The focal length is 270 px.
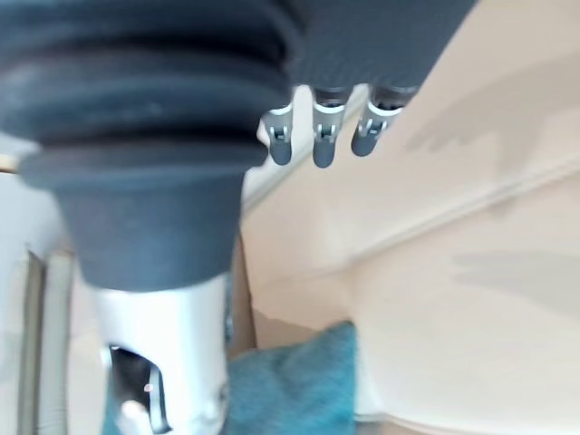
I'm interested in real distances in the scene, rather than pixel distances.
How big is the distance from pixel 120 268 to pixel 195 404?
46 mm

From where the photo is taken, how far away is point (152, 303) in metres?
0.069

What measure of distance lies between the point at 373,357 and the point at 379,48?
1.109 feet

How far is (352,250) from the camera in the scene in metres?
0.349

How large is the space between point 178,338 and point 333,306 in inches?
12.95

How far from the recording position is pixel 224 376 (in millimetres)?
86

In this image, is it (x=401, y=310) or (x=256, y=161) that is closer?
(x=256, y=161)

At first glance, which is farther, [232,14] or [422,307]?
[422,307]

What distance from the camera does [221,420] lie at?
0.281 feet

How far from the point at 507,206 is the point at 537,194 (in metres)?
0.020

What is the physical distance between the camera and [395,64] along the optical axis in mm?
67

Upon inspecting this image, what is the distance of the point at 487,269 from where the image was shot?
230mm

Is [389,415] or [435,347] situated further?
[389,415]

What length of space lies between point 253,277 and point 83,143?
21.33 inches

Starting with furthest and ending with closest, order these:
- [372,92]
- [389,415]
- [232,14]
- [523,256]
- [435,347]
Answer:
[389,415] > [435,347] > [523,256] > [372,92] > [232,14]

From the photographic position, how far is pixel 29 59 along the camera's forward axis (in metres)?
0.043

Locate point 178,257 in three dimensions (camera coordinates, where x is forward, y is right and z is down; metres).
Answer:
(0.063, -0.024, 0.007)

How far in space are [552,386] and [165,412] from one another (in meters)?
0.269

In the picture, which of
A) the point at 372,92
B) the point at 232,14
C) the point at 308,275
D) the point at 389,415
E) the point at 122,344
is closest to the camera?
the point at 232,14

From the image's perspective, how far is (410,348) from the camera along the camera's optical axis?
0.287 meters

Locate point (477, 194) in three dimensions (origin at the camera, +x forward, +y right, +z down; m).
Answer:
(0.235, 0.168, -0.029)

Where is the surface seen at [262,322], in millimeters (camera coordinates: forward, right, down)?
(550, -40, 190)

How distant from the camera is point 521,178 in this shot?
0.211 meters
